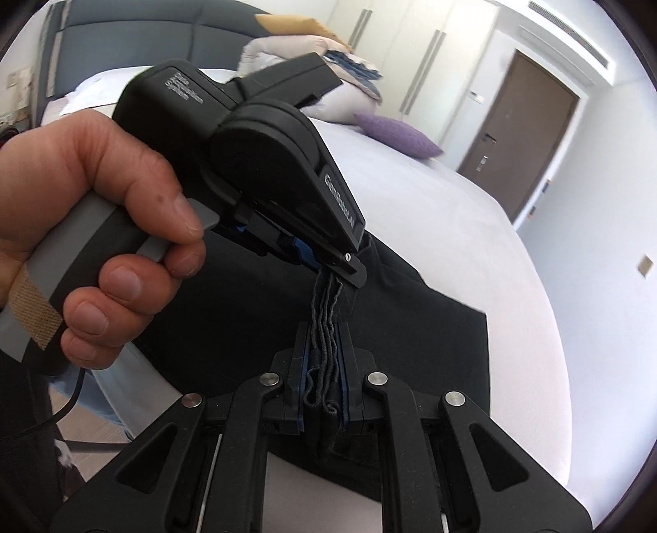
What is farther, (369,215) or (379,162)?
(379,162)

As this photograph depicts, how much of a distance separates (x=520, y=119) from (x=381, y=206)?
10.248 ft

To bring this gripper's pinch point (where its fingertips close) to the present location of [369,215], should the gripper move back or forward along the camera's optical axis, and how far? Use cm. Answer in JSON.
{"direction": "forward", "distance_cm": 22.9}

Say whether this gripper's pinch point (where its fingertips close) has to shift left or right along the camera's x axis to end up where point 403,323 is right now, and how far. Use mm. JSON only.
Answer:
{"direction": "right", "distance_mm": 65}

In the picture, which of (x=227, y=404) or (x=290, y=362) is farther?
(x=290, y=362)

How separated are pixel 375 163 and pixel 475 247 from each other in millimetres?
307

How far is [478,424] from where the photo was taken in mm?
56

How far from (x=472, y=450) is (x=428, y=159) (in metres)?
1.074

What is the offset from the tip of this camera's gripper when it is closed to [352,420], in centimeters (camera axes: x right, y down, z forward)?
(0.6, 1.1, -6.3)

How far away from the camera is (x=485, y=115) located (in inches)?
85.21

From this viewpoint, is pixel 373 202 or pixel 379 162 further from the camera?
pixel 379 162

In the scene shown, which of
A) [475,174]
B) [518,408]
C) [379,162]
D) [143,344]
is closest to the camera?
[143,344]

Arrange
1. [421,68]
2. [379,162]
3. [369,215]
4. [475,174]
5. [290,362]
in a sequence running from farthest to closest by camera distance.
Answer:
1. [475,174]
2. [421,68]
3. [379,162]
4. [369,215]
5. [290,362]

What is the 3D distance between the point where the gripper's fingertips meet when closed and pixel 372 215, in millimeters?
262

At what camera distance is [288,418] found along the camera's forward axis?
65mm

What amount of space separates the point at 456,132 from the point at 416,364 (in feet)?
10.338

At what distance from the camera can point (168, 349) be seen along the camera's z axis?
0.134m

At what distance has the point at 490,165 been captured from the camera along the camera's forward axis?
8.147ft

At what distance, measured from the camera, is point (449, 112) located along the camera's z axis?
6.247 feet

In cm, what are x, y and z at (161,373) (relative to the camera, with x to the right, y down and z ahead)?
(-10.4, 6.8, 12.2)

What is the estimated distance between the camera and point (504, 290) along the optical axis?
362mm

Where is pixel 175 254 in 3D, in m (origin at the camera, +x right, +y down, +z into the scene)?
(-0.057, -0.003, 0.082)

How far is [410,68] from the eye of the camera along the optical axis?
1810 mm

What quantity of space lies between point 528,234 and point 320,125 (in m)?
2.821

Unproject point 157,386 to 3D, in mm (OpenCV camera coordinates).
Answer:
(-104, 75, 116)

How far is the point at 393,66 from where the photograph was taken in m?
1.873

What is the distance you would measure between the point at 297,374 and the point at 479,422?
0.213ft
